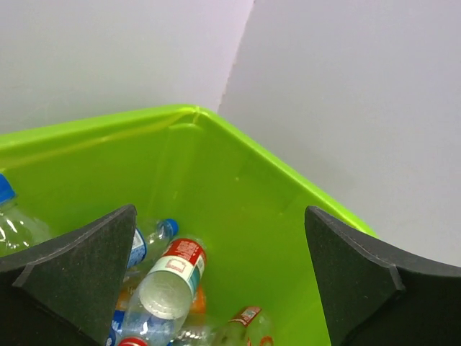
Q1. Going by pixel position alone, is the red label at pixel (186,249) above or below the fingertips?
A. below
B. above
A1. A. below

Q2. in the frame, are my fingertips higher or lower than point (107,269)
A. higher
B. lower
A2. A. higher

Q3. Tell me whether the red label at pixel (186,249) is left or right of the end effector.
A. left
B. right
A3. A. left

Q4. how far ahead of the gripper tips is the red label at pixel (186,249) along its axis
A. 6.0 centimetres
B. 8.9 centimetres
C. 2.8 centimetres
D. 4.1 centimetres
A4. B. 8.9 centimetres

